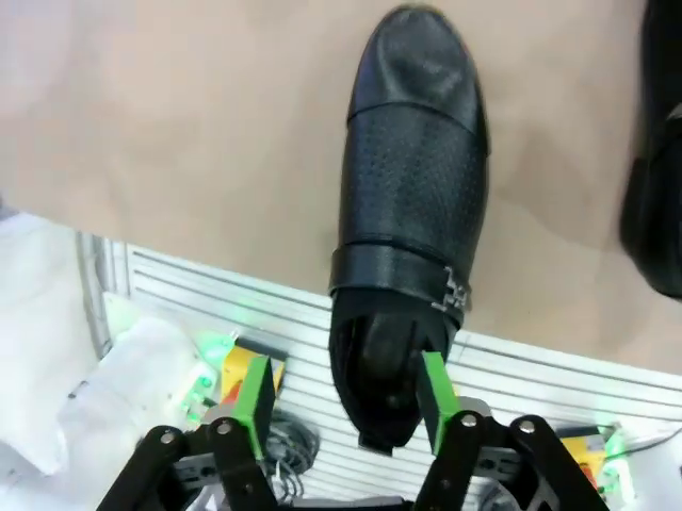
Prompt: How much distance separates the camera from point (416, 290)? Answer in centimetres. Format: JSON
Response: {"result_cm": 18.7}

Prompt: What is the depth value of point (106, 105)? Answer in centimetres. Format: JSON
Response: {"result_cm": 27.2}

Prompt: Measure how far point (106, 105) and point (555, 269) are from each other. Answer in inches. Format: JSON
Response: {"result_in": 15.2}

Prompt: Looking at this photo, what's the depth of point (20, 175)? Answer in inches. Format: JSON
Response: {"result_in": 12.8}

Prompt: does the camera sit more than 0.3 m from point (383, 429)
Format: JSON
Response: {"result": false}

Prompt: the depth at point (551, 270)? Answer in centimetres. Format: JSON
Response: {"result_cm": 25.6}

